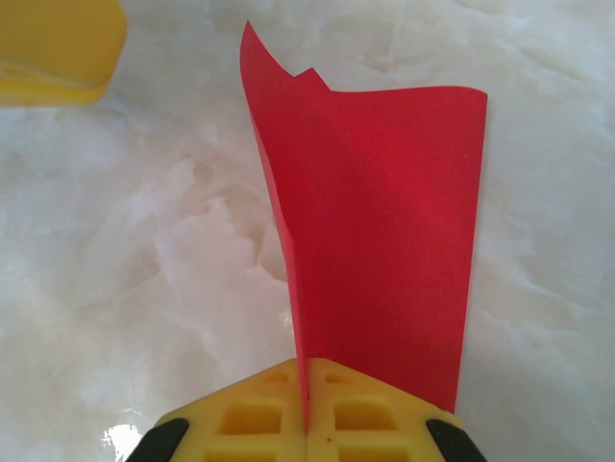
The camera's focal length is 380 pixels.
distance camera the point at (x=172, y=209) 13 centimeters
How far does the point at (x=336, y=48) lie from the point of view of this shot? 15 centimeters
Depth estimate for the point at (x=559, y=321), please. 10 centimeters
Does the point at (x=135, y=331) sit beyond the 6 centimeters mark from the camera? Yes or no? Yes
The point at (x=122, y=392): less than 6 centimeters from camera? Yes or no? No
